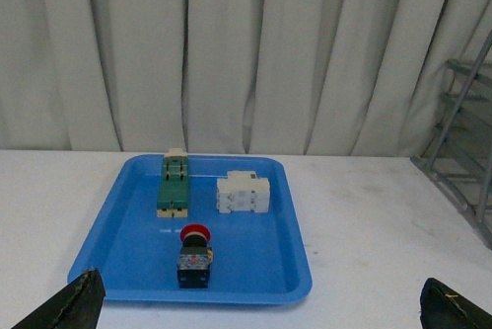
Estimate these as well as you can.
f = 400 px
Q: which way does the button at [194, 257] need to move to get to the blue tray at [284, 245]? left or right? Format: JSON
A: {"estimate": "right"}
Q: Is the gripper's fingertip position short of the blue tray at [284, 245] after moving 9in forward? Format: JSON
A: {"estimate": true}
